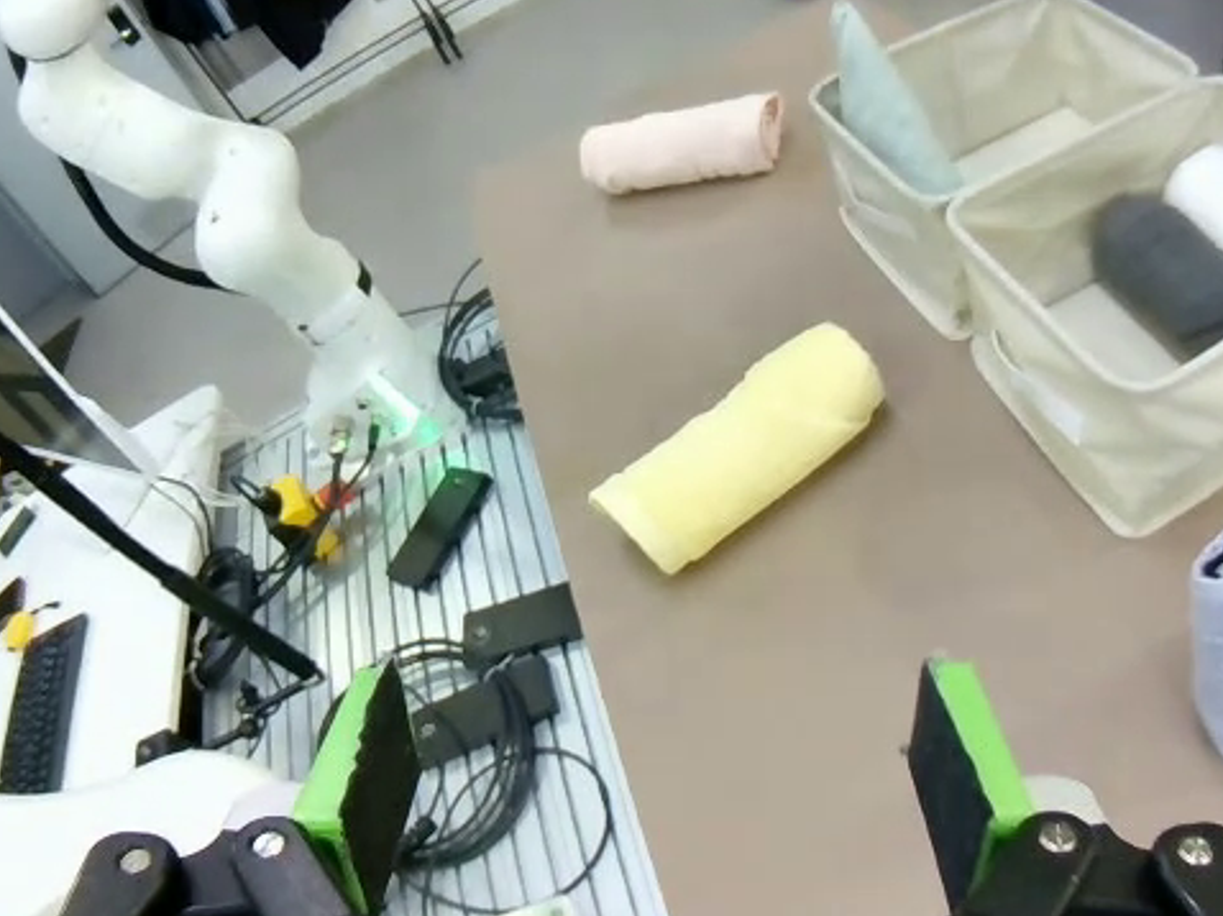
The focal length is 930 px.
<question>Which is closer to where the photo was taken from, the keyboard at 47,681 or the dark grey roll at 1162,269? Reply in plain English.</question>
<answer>Of the dark grey roll at 1162,269 and the keyboard at 47,681, the one nearer the lens is the dark grey roll.</answer>
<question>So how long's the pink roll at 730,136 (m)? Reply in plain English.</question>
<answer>The estimate for the length of the pink roll at 730,136 is 0.218 m.</answer>
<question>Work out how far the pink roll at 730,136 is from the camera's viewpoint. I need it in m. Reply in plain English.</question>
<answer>The pink roll at 730,136 has a depth from the camera of 0.921 m.</answer>
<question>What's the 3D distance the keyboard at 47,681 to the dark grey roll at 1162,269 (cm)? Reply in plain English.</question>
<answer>Measured point to point, the keyboard at 47,681 and the dark grey roll at 1162,269 are 126.4 cm apart.</answer>
